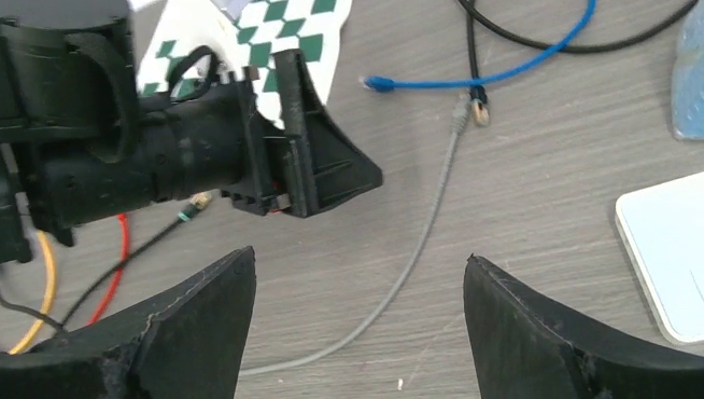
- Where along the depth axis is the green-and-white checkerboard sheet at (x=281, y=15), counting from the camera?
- 60.1 cm
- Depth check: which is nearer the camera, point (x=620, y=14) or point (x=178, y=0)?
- point (x=178, y=0)
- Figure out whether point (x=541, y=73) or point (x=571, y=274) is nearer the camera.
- point (x=571, y=274)
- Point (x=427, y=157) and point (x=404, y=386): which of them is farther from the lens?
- point (x=427, y=157)
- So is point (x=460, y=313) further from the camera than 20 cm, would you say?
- yes
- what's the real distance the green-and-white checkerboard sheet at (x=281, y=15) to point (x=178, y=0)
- 34.3 cm
